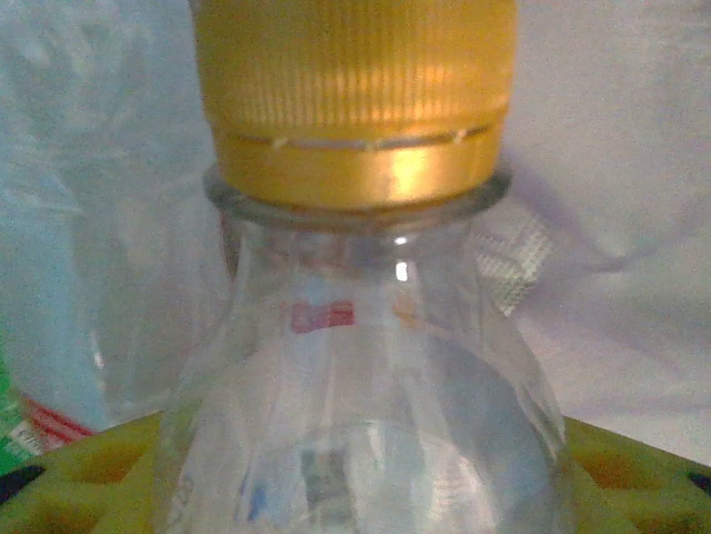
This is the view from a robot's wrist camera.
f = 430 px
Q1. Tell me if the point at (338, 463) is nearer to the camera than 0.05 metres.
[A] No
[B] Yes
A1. A

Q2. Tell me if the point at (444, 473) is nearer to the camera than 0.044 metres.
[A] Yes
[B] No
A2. B

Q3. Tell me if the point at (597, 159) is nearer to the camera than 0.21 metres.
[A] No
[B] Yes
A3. B

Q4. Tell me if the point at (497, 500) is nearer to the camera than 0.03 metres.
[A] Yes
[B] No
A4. B

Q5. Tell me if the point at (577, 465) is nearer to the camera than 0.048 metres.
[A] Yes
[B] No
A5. B

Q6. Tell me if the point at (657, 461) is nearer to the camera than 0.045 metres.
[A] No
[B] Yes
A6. A

